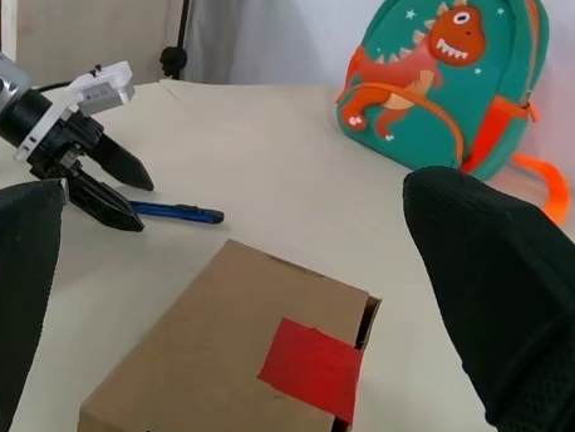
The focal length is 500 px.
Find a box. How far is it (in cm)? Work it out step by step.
Position in the image: (244, 373)
Endpoints: (136, 347), (354, 396)
Apparent size = sqrt((354 - 136)^2 + (396 - 347)^2) = 223 px
True size ≈ 9.7 cm
Distance = focal length * true size / apparent size = 500 * 9.7 / 223 = 21.7 cm
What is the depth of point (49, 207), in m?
0.093
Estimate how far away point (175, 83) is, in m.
0.806
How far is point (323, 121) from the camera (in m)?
0.762
